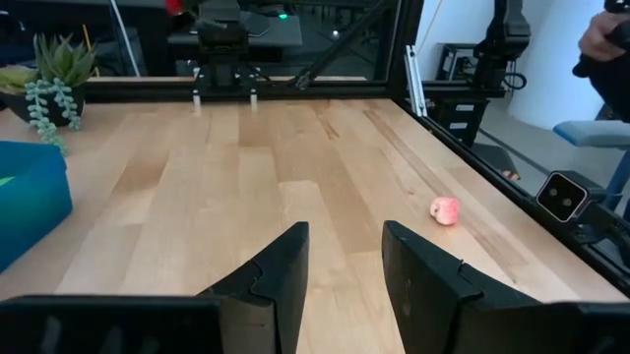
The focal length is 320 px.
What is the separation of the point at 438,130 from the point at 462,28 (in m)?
3.438

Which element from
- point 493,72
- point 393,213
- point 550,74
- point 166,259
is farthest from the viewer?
point 550,74

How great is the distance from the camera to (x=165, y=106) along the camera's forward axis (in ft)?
1.923

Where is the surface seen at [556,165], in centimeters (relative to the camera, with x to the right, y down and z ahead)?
(176.0, -10.9, 232.8)

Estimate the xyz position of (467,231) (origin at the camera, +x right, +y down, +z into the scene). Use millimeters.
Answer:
(159, 55, 339)

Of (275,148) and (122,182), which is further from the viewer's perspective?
(275,148)

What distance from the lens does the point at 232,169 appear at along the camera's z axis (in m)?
0.416

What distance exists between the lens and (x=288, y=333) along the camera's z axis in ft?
0.237

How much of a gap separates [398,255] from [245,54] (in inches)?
23.87

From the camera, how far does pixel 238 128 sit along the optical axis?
525 mm

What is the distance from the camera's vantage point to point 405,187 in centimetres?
40.4

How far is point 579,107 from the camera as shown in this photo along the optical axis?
8.803 ft

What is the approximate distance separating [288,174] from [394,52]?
1.330 ft

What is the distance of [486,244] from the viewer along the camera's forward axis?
32.3 cm

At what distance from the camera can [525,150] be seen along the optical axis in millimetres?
2494

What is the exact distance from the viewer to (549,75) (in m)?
2.832

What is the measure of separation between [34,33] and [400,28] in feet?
3.100

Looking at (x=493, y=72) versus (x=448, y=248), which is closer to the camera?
(x=448, y=248)

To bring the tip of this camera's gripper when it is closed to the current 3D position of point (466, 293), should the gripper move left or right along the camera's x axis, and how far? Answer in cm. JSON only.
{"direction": "right", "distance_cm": 1.8}

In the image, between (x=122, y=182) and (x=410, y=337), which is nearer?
(x=410, y=337)

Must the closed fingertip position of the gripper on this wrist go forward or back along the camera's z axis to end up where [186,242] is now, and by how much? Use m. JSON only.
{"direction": "forward", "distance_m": 0.190}

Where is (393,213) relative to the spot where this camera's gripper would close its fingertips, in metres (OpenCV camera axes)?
(0.074, 0.018, 0.247)

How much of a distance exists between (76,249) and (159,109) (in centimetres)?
35.5

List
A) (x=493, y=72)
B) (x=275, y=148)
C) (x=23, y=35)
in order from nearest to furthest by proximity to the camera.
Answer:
(x=275, y=148)
(x=493, y=72)
(x=23, y=35)

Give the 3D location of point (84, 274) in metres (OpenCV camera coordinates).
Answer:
(-0.193, 0.078, 0.260)

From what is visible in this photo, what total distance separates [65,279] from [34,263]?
3.8cm

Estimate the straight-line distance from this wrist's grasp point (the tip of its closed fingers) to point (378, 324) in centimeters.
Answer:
16.1
